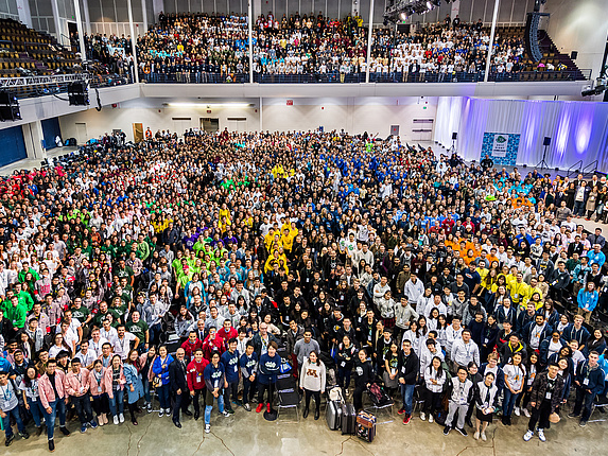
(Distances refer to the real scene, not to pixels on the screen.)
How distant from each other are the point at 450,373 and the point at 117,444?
4798 mm

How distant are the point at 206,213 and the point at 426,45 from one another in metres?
20.7

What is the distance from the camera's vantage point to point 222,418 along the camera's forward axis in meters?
6.38

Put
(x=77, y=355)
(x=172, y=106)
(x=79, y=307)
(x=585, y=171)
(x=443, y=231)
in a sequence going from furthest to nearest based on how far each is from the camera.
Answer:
(x=172, y=106) > (x=585, y=171) > (x=443, y=231) > (x=79, y=307) > (x=77, y=355)

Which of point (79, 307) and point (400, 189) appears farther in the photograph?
point (400, 189)

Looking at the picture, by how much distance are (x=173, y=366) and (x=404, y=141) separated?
1096 inches

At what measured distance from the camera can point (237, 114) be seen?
29031 mm

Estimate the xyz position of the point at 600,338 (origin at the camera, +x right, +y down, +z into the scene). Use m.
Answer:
(4.36, 1.63, 6.63)

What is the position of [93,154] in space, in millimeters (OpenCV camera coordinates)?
(-9958, -3496, 20181)

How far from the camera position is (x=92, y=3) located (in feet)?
96.5

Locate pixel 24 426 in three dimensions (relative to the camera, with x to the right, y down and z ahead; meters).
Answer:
(-3.92, 2.79, 5.97)

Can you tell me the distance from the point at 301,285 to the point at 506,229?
5353mm

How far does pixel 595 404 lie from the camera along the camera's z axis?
666cm

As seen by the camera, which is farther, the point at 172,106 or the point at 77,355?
the point at 172,106

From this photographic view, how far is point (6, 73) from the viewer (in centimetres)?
1643

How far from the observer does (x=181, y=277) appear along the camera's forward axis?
324 inches

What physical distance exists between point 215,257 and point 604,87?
74.1ft

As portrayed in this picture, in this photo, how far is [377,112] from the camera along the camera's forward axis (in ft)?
98.8

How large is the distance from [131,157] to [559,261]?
50.3ft

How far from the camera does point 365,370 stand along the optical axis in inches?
244

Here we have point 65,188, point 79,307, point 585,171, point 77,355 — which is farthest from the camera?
point 585,171

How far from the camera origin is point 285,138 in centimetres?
2272

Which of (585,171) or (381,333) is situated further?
(585,171)
